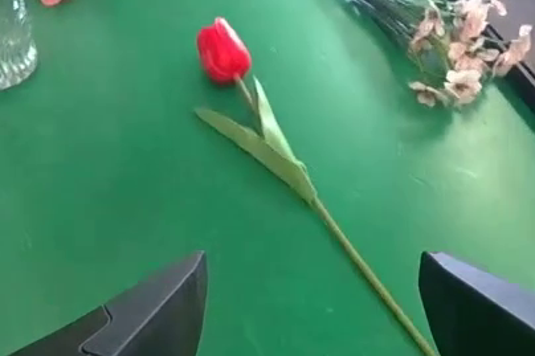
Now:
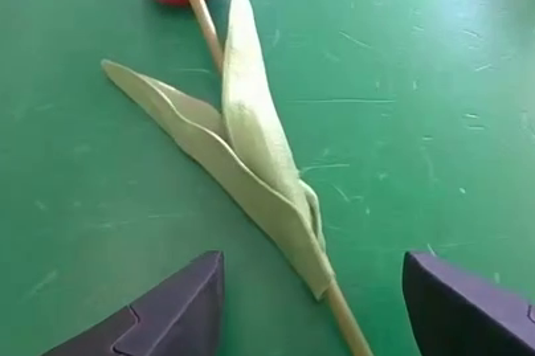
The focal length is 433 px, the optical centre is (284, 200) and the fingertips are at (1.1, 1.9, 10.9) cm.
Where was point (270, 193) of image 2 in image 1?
[287, 162]
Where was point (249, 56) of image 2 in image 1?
[267, 107]
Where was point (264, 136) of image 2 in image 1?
[280, 140]
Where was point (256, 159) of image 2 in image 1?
[279, 148]
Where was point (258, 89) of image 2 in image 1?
[274, 123]
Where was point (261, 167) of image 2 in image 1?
[281, 151]
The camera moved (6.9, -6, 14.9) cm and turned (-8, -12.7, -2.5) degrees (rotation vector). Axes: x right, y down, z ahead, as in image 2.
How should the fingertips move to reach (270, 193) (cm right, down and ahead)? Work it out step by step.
Same point in image 1: (287, 162)
Lens distortion: small
Corrected for the turn = (287, 162) rotated by (8, 12.7, 2.5) degrees = (389, 100)
Shift in x = 389 − 270 = 119 px
Pixels from centre = 389 − 284 = 105 px
Depth = (focal length × move right − pixels from centre × move ahead) / shift = (433 × 6.9 − 105 × 14.9) / 119 = (2987.7 − 1564.5) / 119 = 1423.2 / 119 = 12.0 cm
Right of the camera = (x − centre x) × depth / focal length = (270 − 284) × 12.0 / 433 = -0.4 cm
Down from the camera = (y − centre y) × depth / focal length = (193 − 200) × 12.0 / 433 = -0.2 cm
Offset = (right, down, depth) − fingertips = (-0.4, -0.2, 12.0) − (1.1, 1.9, 10.9) = (-1.5, -2.1, 1.1) cm
Between the fingers? no
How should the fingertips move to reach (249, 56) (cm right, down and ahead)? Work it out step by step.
Same point in image 1: (267, 107)
Lens distortion: small
Corrected for the turn = (267, 107) rotated by (8, 12.7, 2.5) degrees = (371, 40)
Shift in x = 371 − 249 = 122 px
Pixels from centre = 371 − 284 = 87 px
Depth = (focal length × move right − pixels from centre × move ahead) / shift = (433 × 6.9 − 87 × 14.9) / 122 = (2987.7 − 1296.3) / 122 = 1691.4 / 122 = 13.9 cm
Right of the camera = (x − centre x) × depth / focal length = (249 − 284) × 13.9 / 433 = -1.1 cm
Down from the camera = (y − centre y) × depth / focal length = (56 − 200) × 13.9 / 433 = -4.6 cm
Offset = (right, down, depth) − fingertips = (-1.1, -4.6, 13.9) − (1.1, 1.9, 10.9) = (-2.2, -6.5, 3.0) cm
Between the fingers? no
